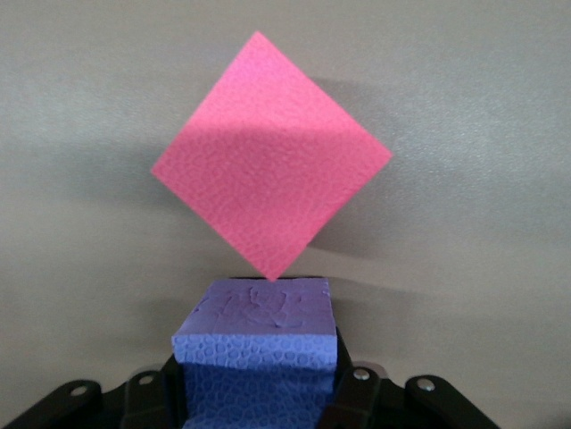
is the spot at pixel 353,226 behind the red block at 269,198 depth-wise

yes

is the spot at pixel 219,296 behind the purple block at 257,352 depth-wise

yes

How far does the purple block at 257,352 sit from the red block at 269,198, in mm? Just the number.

52

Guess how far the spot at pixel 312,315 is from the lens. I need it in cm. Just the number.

12.9

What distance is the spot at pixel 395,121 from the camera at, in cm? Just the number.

16.3

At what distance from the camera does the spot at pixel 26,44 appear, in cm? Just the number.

18.0

